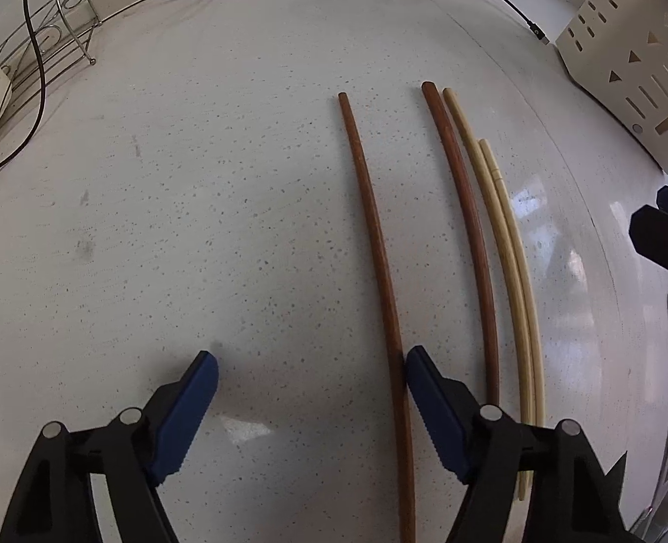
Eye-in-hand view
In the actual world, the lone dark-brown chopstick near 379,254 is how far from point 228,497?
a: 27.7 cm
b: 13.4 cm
b: 13.4 cm
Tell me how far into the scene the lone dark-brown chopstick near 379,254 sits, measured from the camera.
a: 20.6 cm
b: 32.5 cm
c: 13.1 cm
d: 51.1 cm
c: 13.1 cm
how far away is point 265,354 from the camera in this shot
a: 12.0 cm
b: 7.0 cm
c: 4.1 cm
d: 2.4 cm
a: 12.0 cm
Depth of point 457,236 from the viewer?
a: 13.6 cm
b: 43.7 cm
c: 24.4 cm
a: 13.6 cm
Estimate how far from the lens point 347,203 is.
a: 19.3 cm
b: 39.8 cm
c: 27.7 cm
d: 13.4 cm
d: 13.4 cm
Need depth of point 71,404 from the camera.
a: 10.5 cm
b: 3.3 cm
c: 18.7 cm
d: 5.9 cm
a: 10.5 cm
